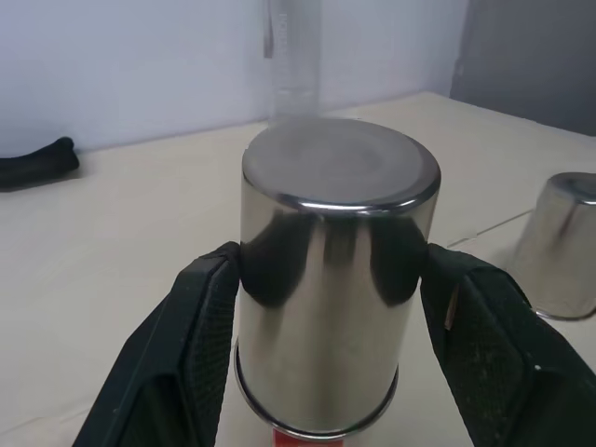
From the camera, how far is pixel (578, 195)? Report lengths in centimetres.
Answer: 20.8 cm
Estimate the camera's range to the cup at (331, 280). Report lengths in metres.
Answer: 0.082 m
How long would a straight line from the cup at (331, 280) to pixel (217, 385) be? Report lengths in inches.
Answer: 1.3 in
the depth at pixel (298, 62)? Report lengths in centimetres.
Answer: 55.3 cm
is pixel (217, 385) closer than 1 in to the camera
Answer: No
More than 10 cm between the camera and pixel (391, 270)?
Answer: No
